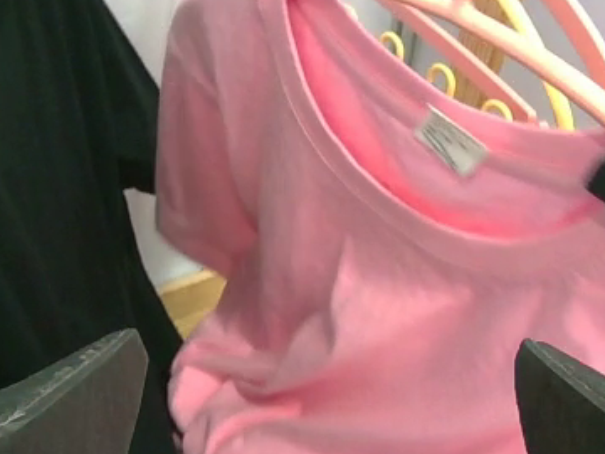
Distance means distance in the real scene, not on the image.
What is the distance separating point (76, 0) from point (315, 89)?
230 millimetres

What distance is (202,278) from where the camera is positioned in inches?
29.84

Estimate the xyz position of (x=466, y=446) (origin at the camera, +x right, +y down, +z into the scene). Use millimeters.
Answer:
(81, 108, 314)

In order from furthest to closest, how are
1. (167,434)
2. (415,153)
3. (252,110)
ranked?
1. (167,434)
2. (252,110)
3. (415,153)

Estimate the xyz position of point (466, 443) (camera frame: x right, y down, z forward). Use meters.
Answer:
(0.081, 0.106, 0.314)

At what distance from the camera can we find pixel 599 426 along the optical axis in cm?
9.8

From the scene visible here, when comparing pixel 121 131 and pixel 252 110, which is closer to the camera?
pixel 252 110

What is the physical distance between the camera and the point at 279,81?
339 mm

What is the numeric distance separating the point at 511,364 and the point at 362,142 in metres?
0.127

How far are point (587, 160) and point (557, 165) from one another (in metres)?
0.013

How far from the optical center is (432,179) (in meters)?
0.301

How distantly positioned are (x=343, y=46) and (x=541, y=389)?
8.66 inches

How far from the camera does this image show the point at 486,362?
0.988ft

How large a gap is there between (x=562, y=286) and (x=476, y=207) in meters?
0.051

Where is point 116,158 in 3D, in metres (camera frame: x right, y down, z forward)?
(-0.146, -0.053, 0.534)

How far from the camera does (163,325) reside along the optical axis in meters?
0.594

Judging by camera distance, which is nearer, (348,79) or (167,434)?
(348,79)

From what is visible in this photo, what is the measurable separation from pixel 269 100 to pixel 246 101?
0.87 inches

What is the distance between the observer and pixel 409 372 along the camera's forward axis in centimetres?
34.3

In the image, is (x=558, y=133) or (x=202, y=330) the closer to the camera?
(x=558, y=133)

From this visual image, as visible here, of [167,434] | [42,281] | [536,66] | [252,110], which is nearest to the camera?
[536,66]

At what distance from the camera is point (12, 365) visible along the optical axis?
10.96 inches

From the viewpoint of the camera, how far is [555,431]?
117 mm
